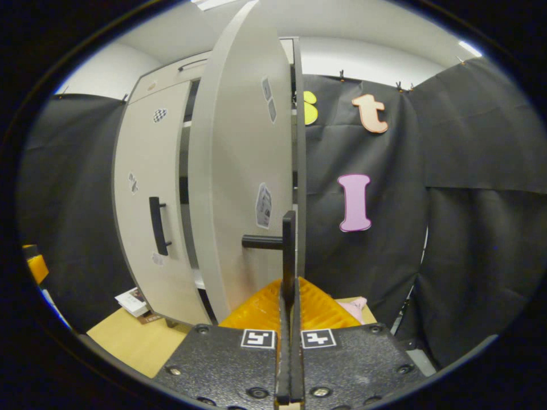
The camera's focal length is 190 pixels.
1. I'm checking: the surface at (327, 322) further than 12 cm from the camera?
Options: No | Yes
No
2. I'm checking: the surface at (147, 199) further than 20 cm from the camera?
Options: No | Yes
Yes
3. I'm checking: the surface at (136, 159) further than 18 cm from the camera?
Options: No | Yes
Yes
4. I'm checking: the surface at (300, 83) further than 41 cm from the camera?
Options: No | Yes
No
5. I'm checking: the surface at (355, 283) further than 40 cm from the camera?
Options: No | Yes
Yes
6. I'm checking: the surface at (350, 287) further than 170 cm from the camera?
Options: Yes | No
No
